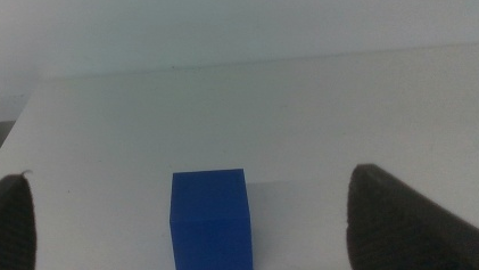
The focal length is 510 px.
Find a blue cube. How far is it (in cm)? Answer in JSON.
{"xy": [211, 222], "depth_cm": 31.0}
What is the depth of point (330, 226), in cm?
37.2
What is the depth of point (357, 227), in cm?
11.3
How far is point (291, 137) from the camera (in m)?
0.479
